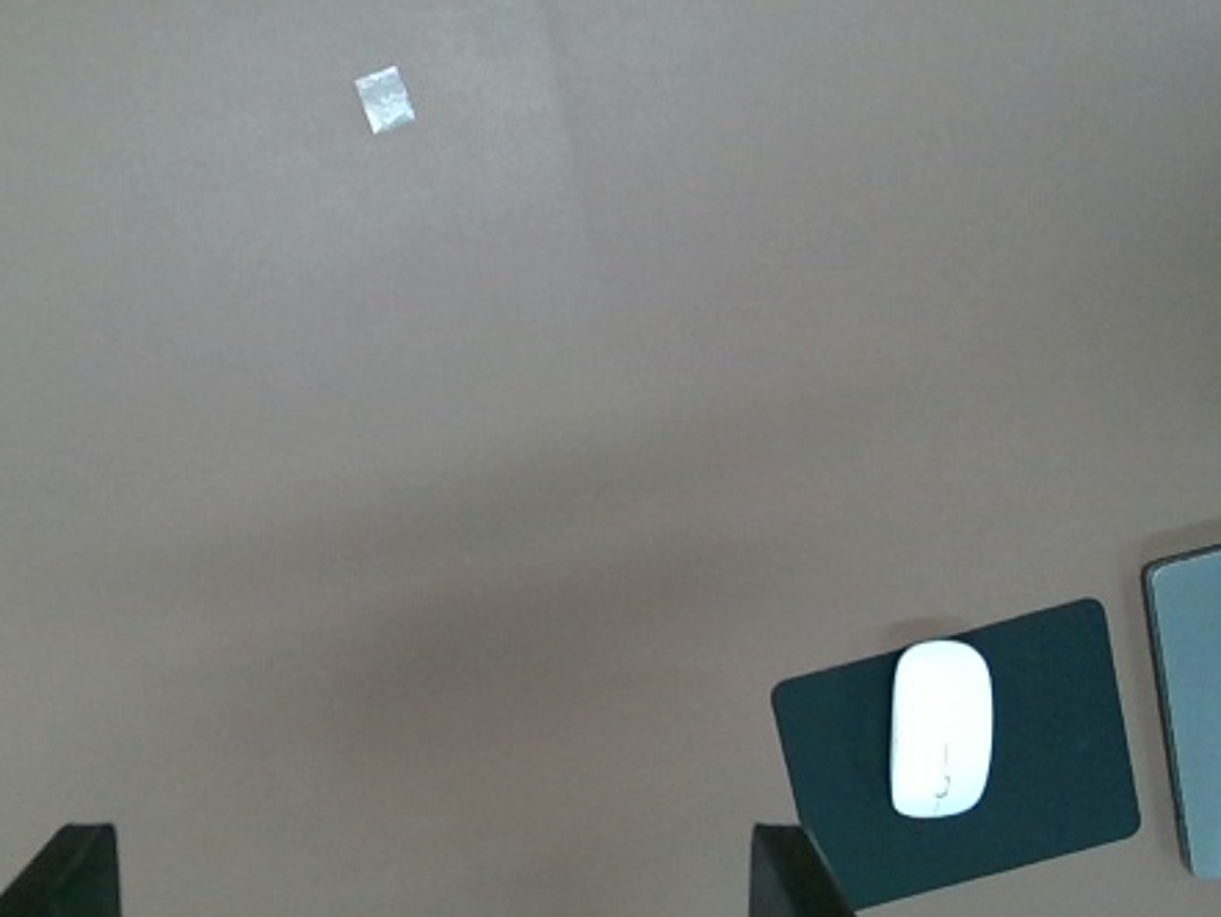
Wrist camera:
Q: If an object at the centre and the white mouse were listed from left to right, would the white mouse be listed before or after the centre object?
A: after
Q: Could the gripper sweep through the whole left half of the photo and hit the white mouse?
A: no
